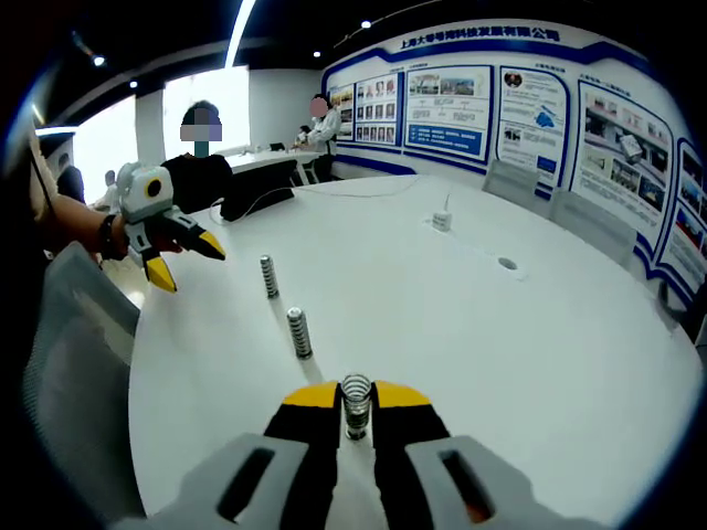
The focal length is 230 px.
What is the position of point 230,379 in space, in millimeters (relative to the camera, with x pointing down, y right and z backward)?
(100, -120, -180)

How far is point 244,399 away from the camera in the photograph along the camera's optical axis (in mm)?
166

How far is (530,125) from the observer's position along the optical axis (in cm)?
120.8

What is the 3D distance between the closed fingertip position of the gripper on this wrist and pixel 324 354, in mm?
98

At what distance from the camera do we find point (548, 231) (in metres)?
0.560

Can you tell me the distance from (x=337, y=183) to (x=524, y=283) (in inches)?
27.61

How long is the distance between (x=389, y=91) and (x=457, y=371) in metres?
3.325

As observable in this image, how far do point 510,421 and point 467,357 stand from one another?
0.085 meters

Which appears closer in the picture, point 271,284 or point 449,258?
point 271,284

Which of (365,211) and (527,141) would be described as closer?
(365,211)

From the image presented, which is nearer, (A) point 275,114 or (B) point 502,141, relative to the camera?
(B) point 502,141

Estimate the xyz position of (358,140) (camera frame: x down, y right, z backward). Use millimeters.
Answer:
(-2142, 20, -3330)

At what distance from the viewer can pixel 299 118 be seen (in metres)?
3.798

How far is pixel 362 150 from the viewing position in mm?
3331

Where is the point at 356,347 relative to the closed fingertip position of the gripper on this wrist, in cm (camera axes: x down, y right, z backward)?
(1.2, -0.5, -9.8)

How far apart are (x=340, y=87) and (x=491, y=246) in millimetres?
4278

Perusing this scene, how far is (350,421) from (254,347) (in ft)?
0.451

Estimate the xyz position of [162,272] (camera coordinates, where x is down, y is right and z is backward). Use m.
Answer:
(-0.001, -0.203, -0.181)

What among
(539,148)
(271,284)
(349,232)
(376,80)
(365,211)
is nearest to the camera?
(271,284)

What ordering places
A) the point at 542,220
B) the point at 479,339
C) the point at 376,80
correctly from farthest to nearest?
1. the point at 376,80
2. the point at 542,220
3. the point at 479,339

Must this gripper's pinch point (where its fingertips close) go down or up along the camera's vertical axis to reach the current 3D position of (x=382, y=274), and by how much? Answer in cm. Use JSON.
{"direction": "up", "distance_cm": 6.0}

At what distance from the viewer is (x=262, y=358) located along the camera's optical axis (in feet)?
0.675

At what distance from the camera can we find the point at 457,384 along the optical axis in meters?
0.184

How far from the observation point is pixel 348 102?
314.2 cm

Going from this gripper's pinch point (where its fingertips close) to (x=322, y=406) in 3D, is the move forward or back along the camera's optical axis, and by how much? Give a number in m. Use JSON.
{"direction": "back", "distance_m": 0.049}

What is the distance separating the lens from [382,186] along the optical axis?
79.5 centimetres

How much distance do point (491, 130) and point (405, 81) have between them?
1.320m
